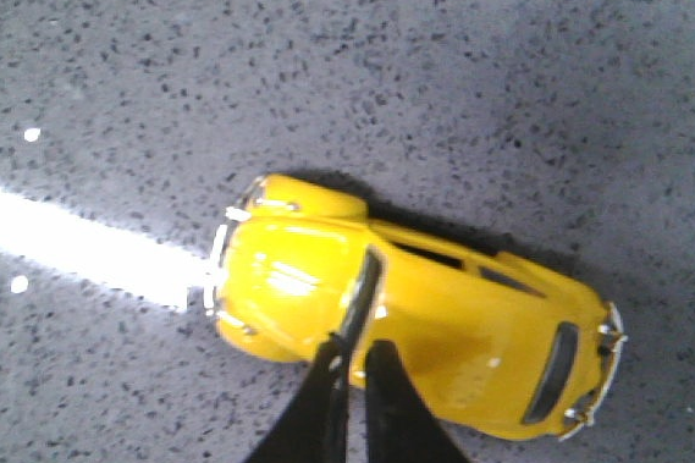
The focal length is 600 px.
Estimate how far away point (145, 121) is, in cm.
17.0
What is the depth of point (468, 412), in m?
0.139
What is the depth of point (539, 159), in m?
0.172
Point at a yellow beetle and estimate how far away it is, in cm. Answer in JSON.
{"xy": [511, 345], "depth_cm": 13.7}
